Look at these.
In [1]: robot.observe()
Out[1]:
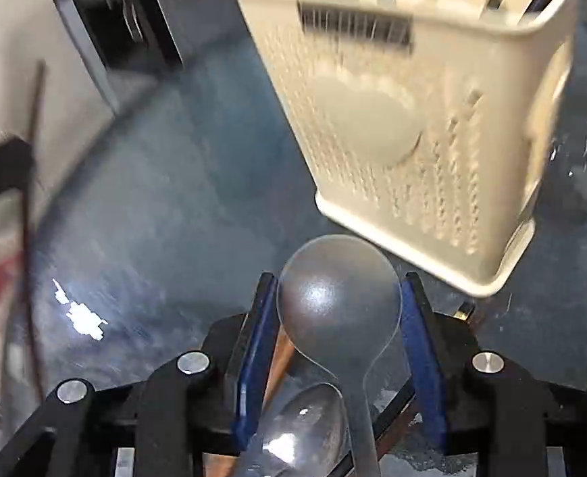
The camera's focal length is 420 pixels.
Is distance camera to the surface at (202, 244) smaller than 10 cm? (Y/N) N.
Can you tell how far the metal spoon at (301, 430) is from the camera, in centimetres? 17.4 cm.
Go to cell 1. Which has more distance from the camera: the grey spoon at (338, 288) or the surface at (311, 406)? The surface at (311, 406).
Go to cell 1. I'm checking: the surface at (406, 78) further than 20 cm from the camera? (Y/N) N.
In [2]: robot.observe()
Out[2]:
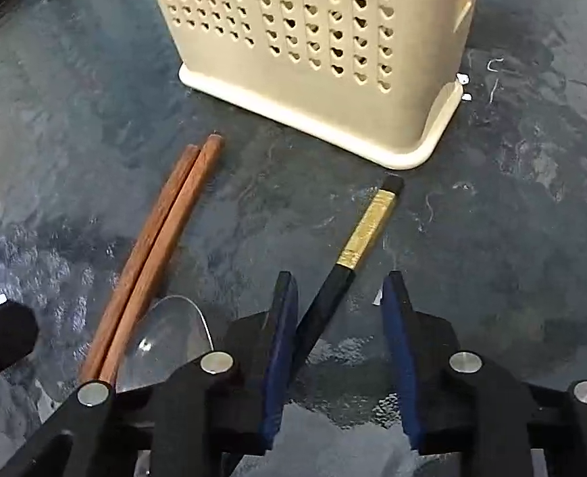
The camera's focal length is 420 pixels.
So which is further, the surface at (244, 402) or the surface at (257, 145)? The surface at (257, 145).
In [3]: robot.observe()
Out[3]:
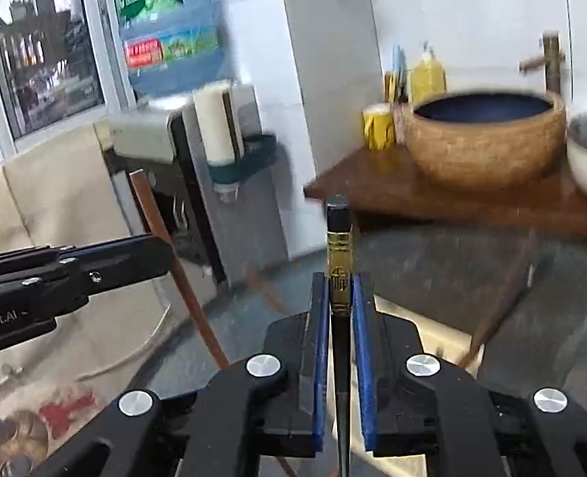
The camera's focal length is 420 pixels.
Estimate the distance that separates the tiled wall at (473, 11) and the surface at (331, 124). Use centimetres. 51.7 cm.
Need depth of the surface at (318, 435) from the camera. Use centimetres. 7.2 cm.
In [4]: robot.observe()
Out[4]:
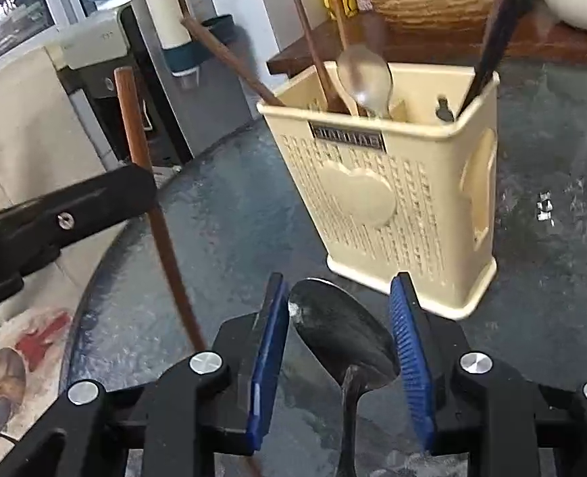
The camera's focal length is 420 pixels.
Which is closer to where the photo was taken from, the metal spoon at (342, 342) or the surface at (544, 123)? The metal spoon at (342, 342).
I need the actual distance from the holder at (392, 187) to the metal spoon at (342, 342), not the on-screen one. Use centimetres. 13.2 cm.
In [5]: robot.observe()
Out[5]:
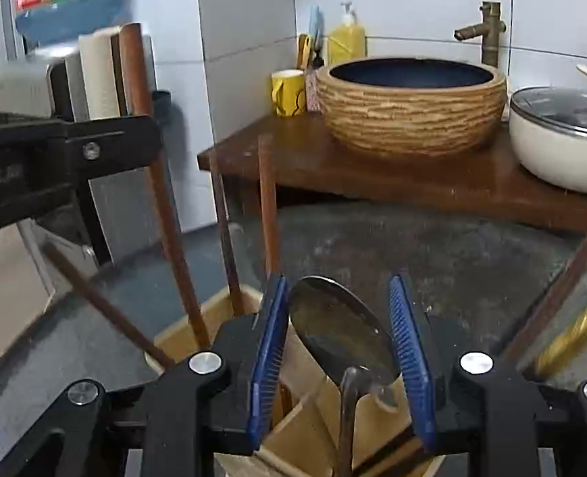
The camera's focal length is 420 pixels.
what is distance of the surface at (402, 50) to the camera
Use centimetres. 97.0 cm.
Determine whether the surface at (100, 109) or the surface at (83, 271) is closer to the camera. The surface at (100, 109).
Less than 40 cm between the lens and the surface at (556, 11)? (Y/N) N.
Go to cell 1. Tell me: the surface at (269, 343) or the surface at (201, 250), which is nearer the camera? The surface at (269, 343).
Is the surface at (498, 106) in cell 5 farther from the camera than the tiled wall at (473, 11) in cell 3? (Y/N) N.
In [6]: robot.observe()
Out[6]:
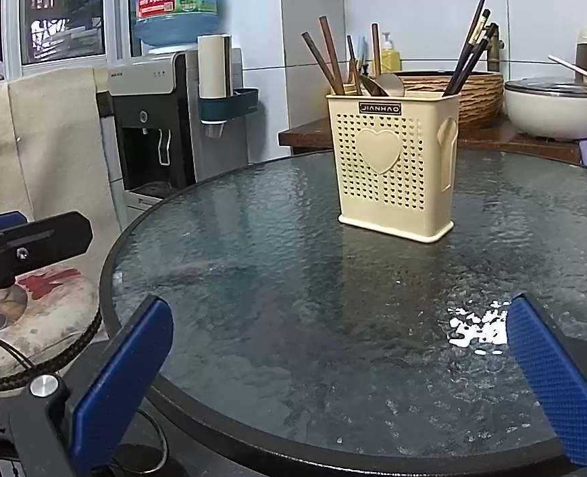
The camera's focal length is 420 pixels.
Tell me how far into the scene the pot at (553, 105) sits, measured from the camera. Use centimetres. 74.3 cm.
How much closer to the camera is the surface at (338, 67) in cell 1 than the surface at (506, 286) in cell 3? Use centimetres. 39.5 cm.
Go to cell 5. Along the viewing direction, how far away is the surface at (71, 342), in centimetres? 41.2 cm.
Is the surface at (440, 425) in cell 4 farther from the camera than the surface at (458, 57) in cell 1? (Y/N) N.
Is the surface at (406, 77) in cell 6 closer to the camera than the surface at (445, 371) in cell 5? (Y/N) N.
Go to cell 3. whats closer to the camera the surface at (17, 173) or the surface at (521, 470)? The surface at (521, 470).
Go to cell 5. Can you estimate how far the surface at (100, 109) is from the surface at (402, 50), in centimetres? 74.8 cm.
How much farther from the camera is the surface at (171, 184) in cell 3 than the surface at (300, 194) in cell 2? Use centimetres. 83.8 cm.
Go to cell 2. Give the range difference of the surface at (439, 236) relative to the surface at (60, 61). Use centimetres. -9.4 cm.
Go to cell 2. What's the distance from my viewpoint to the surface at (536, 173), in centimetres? 14.9 cm.
